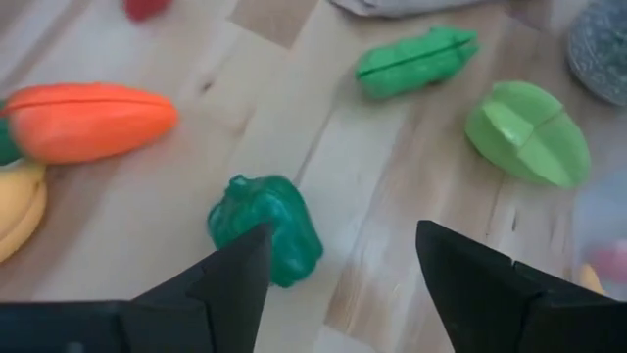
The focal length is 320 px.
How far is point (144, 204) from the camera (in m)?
0.175
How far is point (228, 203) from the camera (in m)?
0.148
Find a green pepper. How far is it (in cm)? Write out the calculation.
Position in the image: (262, 200)
Edges: (223, 195), (321, 256)
Size in the image = √((321 − 223)² + (256 − 195)²) = 115 px
Physical size ≈ 5.5 cm
Depth = focal length × physical size ÷ size in the image = 320 × 5.5 ÷ 115 = 15.3 cm
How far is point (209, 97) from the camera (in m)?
0.195
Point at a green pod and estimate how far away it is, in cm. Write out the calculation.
Position in the image: (404, 65)
Edges: (410, 39), (426, 83)
Size in the image = √((426 − 410)² + (83 − 39)²) = 47 px
Physical size ≈ 2.9 cm
Depth = focal length × physical size ÷ size in the image = 320 × 2.9 ÷ 47 = 19.7 cm
